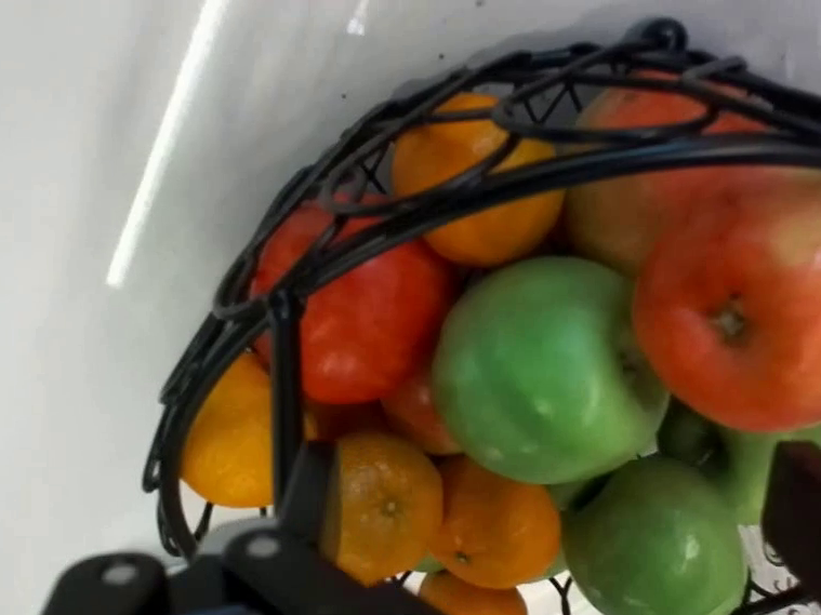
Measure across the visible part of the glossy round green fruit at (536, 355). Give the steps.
Physical size ≈ 6.8 cm
Edges: (505, 267), (580, 480)
Size in pixels = √((580 - 505)² + (480 - 267)²) = 226 px
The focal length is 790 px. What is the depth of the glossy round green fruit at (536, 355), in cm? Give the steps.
Distance from the camera = focal length × physical size / size in pixels = 790 × 6.8 / 226 = 23.8 cm
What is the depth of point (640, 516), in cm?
30.7
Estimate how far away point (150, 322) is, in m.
0.341
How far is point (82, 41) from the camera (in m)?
0.245
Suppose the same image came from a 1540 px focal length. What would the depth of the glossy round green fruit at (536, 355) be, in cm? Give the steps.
Distance from the camera = focal length × physical size / size in pixels = 1540 × 6.8 / 226 = 46.3 cm
